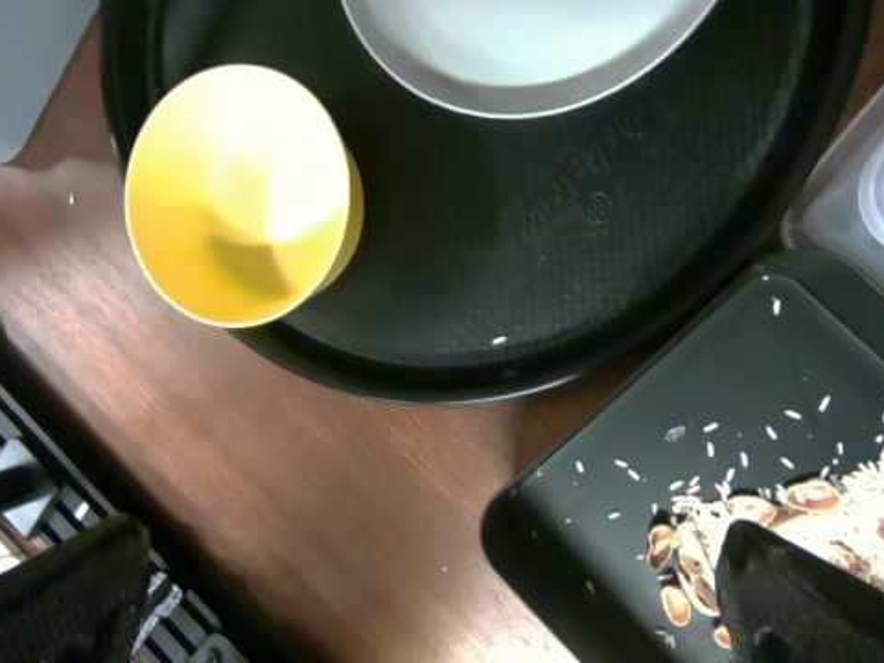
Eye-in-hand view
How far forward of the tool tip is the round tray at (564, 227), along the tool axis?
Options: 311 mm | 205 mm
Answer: 205 mm
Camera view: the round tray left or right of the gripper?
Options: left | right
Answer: right
